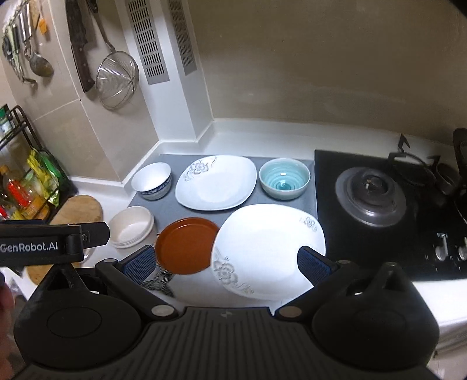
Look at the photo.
The camera depth at the brown round plate seen at (185, 245) is 42.8cm.
The vector from the strainer seen at (117, 79) to the cream bowl seen at (132, 226) has a length of 36.4cm.
The camera depth at the teal bowl seen at (285, 178) is 52.0cm.
